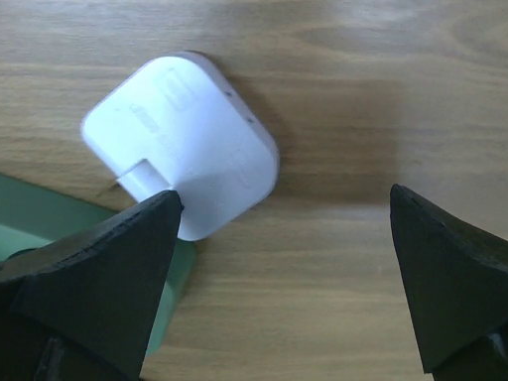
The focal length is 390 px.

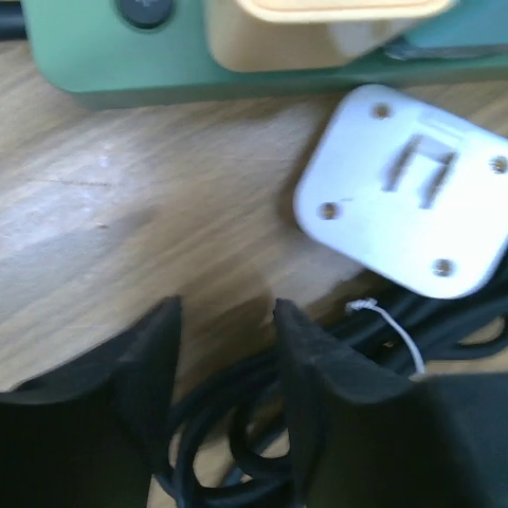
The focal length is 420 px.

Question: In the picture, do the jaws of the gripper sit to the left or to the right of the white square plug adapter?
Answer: left

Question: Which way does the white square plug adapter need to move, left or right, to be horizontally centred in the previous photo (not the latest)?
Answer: right

